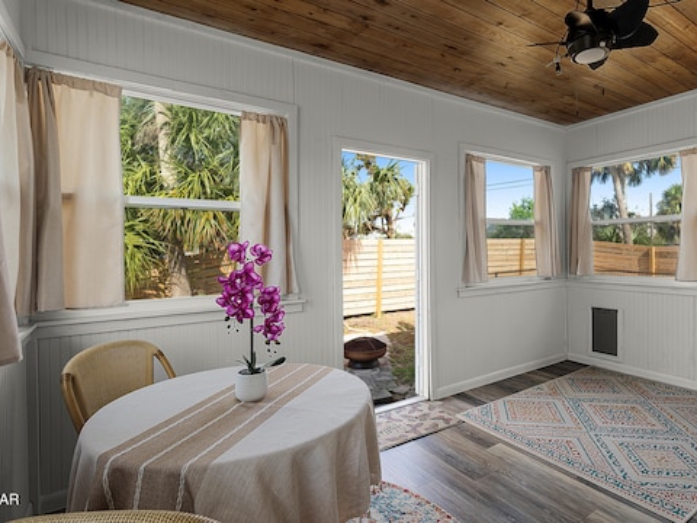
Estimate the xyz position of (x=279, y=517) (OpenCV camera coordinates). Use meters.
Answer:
(-0.19, 0.73, 1.23)

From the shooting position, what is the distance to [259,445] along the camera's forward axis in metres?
1.28

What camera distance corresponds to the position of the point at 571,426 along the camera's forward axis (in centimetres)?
291

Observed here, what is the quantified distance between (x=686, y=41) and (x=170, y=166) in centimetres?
342

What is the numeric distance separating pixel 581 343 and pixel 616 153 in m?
2.04

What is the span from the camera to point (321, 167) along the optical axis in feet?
9.90

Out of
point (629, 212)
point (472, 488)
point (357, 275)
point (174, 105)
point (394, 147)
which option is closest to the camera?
point (472, 488)

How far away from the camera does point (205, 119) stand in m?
2.75

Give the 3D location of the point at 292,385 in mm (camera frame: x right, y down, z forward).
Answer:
(-228, 522, 1801)

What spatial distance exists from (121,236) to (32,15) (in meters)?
1.12

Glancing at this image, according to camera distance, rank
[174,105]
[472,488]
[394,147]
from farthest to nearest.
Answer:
1. [394,147]
2. [174,105]
3. [472,488]

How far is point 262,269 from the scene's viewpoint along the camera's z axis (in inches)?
109

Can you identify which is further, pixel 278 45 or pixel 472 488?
pixel 278 45

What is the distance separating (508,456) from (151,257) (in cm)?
250

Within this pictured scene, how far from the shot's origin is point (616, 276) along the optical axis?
4151 millimetres

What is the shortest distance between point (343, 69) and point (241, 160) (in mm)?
1069

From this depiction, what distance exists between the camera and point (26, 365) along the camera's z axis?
2199mm

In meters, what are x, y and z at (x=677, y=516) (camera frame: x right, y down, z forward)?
(1.59, 1.23, 1.90)

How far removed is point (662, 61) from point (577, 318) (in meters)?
2.64

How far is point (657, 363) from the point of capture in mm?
3784

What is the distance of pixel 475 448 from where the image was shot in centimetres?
268

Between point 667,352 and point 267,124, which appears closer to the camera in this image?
point 267,124
